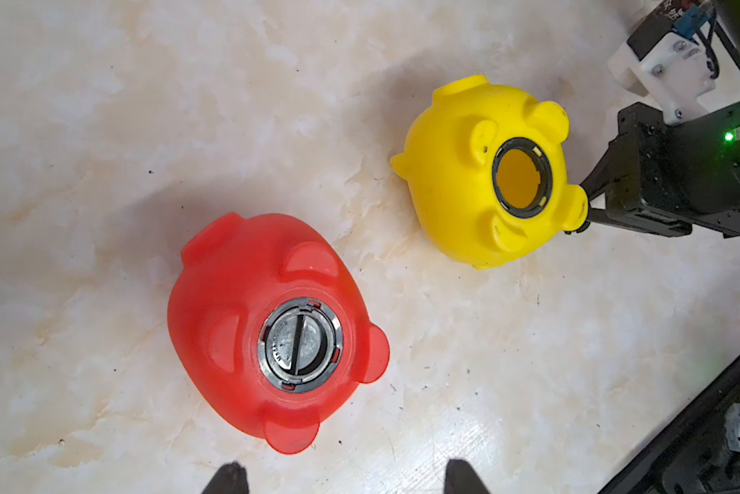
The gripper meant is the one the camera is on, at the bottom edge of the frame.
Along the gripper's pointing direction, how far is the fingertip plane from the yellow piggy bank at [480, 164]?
About 0.194 meters.

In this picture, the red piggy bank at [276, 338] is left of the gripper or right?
Left.

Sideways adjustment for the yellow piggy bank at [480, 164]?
0.083 meters to the right.

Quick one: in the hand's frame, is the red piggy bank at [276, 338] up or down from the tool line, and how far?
0.063 meters down.

